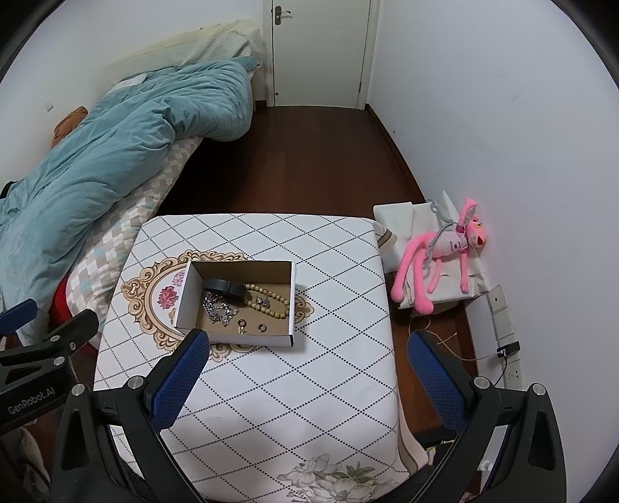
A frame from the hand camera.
<question>Which of these is closer to the viewer: the spot at pixel (x=343, y=191) or the pink plush toy @ (x=445, y=252)?</question>
<answer>The pink plush toy @ (x=445, y=252).</answer>
<question>From where the camera is, is the floor @ (x=310, y=155) the more distant one compared to the spot at pixel (x=228, y=84)?</question>
<answer>Yes.</answer>
<question>Estimate the true distance between the spot at pixel (x=318, y=270) and the spot at pixel (x=227, y=223). (Unit: m)</question>
<answer>Around 0.232 m.</answer>
<question>Find the depth of the spot at pixel (x=311, y=345). (Unit: m)</question>
<answer>Around 0.373 m.</answer>
<question>How far off is the spot at pixel (x=227, y=223) from whoever took this picture? (Unit: m)</question>
<answer>Around 0.506 m.</answer>
<question>Give me the depth of the spot at pixel (x=318, y=270). (Unit: m)</question>
<answer>Around 0.450 m.</answer>
<question>Estimate the distance from the camera to the spot at pixel (x=186, y=277). (Unit: m)</question>
<answer>Around 0.351 m.</answer>
